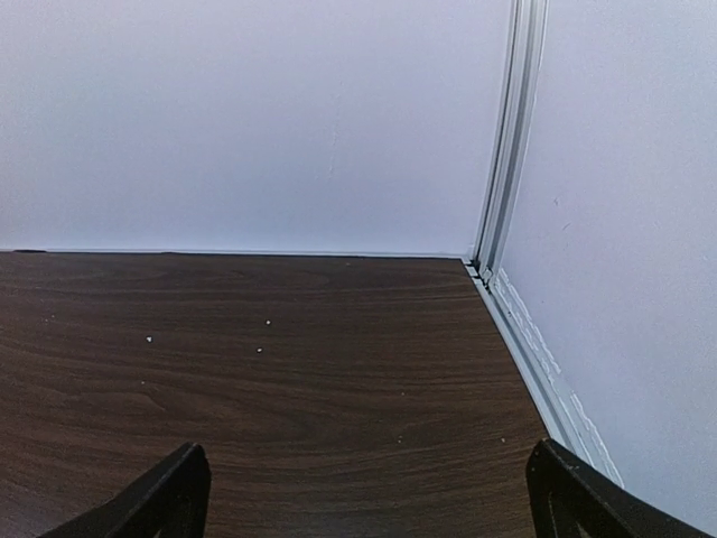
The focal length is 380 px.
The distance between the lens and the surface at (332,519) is 0.188 m.
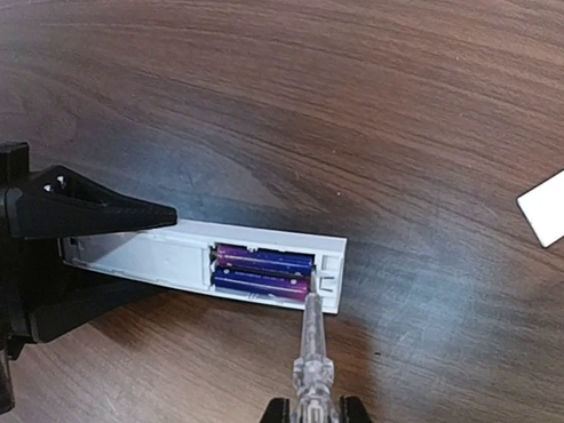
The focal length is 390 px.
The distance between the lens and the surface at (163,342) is 0.199 m.
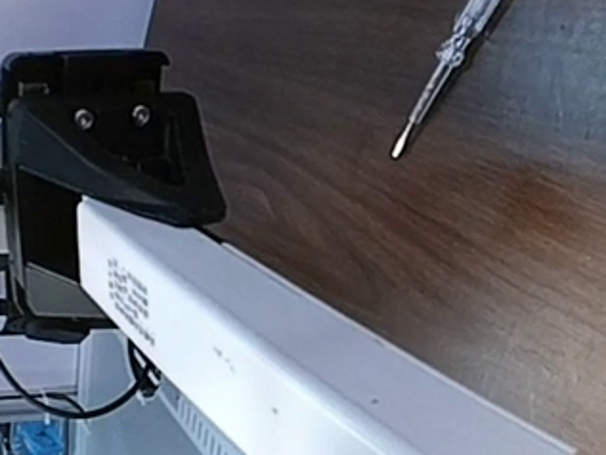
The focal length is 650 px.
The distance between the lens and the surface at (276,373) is 0.112 m.
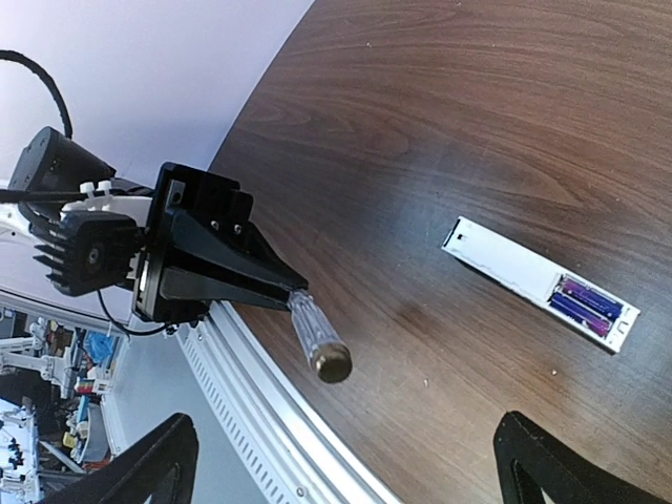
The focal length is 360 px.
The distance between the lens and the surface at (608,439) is 0.162 m.
